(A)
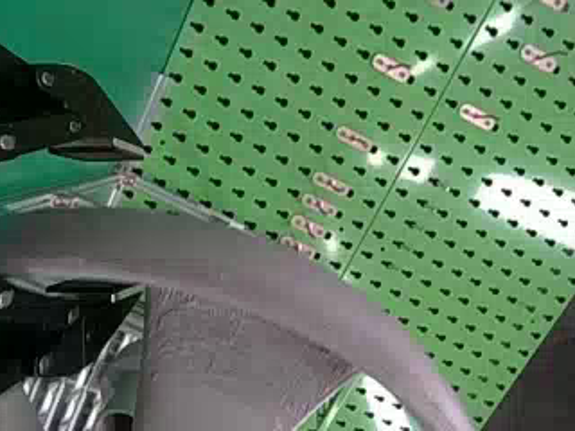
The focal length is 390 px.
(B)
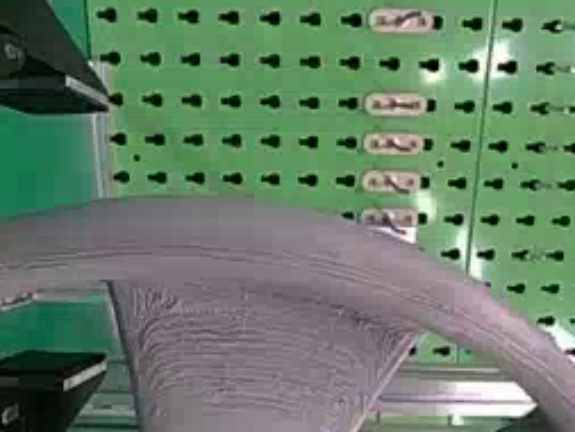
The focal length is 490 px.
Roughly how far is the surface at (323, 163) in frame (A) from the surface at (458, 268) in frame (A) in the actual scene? 37.4 centimetres
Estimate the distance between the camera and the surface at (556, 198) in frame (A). 79.7 centimetres
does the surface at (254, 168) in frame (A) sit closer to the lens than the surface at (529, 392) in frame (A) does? yes
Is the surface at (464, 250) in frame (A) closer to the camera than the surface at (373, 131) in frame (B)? no
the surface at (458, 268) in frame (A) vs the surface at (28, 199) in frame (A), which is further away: the surface at (458, 268) in frame (A)
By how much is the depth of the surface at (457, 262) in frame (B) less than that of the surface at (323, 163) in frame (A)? 10.8 centimetres
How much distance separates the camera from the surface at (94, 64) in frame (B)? 62.3 centimetres
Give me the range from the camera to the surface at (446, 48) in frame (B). 60.5 centimetres
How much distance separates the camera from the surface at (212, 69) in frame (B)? 62.4 centimetres
